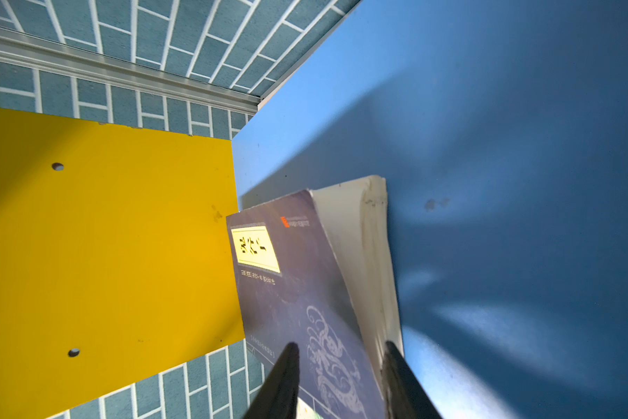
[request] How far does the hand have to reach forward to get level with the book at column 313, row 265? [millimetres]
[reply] approx. 33mm
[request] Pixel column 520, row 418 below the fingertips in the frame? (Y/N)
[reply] Y
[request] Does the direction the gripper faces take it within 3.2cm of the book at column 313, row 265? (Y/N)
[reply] Y
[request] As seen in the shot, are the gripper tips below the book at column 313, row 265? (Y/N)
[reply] Y
